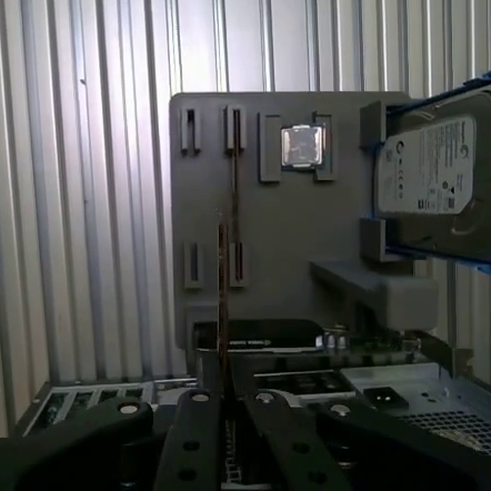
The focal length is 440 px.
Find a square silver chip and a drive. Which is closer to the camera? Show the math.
Square silver chip: at (302, 147), depth ≈ 35.5 cm
Drive: at (447, 174), depth ≈ 27.5 cm
Compare the depths: 27.5 < 35.5
Closer to the camera: drive
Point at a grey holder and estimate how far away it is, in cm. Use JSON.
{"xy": [202, 203], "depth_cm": 36.3}
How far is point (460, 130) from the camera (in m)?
0.261
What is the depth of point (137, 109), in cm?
36.3
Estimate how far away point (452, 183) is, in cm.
27.1
